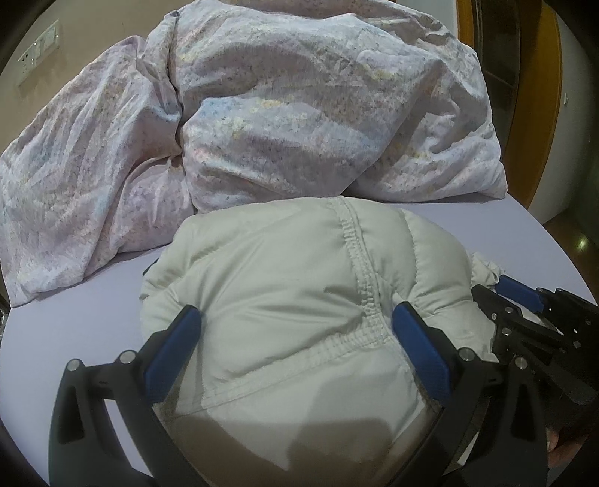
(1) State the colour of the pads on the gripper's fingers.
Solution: Dark blue
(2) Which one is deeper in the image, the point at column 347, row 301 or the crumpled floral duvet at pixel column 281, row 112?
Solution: the crumpled floral duvet at pixel column 281, row 112
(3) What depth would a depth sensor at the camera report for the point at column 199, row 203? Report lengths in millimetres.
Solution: 261 millimeters
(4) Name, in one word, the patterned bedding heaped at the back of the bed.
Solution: Duvet
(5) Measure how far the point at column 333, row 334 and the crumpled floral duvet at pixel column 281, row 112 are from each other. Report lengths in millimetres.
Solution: 239 millimeters
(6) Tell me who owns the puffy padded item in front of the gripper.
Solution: Can't tell from the photo.
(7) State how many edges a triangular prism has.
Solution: A triangular prism has nine edges.
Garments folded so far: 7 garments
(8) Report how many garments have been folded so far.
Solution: So far, 7 garments have been folded.
